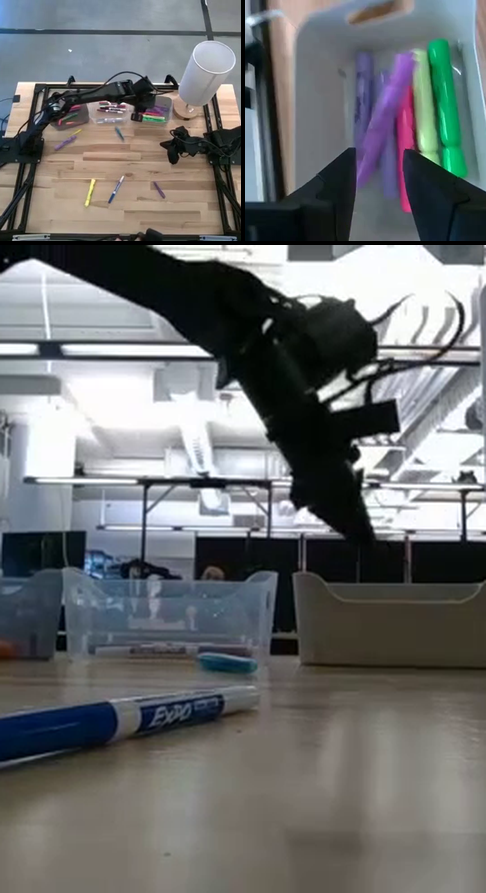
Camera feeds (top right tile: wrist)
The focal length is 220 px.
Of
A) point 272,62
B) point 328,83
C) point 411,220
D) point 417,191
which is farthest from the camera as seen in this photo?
point 272,62

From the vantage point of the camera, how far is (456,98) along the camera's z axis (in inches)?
7.63

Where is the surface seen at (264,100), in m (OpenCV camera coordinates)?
(-0.127, -0.025, 0.271)

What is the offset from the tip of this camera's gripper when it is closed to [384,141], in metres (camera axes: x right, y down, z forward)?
(0.008, -0.002, 0.085)

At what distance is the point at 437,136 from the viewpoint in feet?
0.61

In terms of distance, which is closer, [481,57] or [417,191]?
[417,191]

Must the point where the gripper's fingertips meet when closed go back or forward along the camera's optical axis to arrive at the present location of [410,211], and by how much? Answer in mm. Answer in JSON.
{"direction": "forward", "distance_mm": 66}

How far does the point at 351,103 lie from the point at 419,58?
0.271 ft

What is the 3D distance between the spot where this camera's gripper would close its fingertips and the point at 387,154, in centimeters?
8.2

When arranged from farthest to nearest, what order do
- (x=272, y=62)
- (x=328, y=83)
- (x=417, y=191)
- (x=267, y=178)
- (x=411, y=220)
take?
(x=272, y=62) > (x=267, y=178) > (x=328, y=83) > (x=411, y=220) > (x=417, y=191)

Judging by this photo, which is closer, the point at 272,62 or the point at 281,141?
the point at 281,141

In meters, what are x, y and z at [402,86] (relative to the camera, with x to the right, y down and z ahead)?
(0.032, -0.029, 0.190)

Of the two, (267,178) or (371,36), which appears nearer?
(371,36)

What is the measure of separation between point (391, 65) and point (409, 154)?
0.14 metres

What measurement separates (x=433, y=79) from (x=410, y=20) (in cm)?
5.4

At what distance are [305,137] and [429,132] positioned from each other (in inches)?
4.05

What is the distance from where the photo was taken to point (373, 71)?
0.739 feet

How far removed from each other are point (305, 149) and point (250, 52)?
0.17m

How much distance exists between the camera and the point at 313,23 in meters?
0.18

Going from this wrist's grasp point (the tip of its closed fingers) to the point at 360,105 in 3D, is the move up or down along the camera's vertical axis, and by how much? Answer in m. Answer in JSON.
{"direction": "up", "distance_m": 0.035}

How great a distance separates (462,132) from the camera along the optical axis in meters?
0.19

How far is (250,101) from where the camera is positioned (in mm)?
307

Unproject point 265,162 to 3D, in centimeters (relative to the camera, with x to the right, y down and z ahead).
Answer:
(-11.9, 5.0, 25.6)

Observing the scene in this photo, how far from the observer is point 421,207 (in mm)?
82

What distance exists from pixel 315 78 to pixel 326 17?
0.169 ft

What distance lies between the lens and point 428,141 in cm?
18.2

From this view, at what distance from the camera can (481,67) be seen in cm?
19.3
